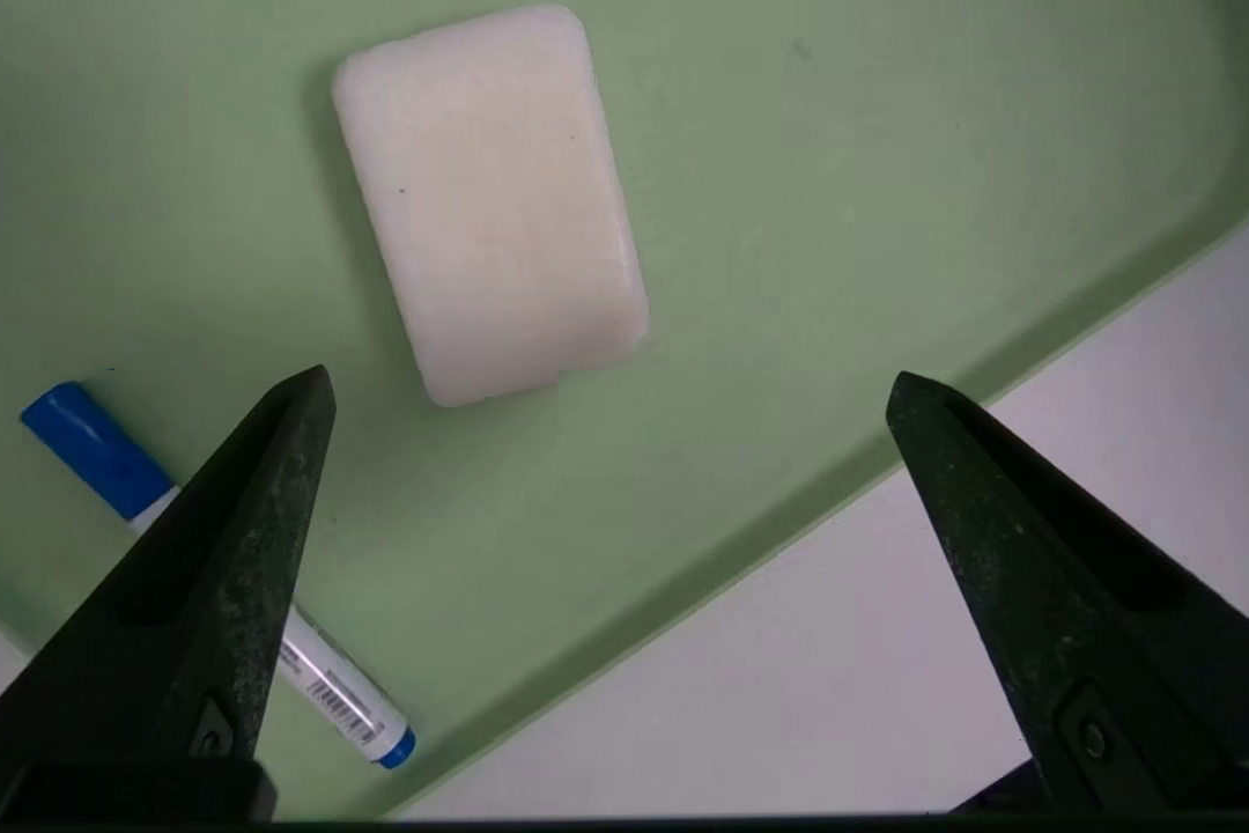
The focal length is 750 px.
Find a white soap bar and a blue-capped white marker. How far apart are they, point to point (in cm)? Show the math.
White soap bar: pixel (489, 203), depth ≈ 17.7 cm
Blue-capped white marker: pixel (96, 452), depth ≈ 19.5 cm
Difference in the image plane ≈ 12.1 cm
Depth difference = 19.5 − 17.7 = 1.8 cm
Distance = √(difference in the image plane² + depth difference²) = √(12.1² + 1.8²) = 12.2 cm
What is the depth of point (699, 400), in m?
0.22
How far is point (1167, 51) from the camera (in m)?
0.21
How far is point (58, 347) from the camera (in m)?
0.20
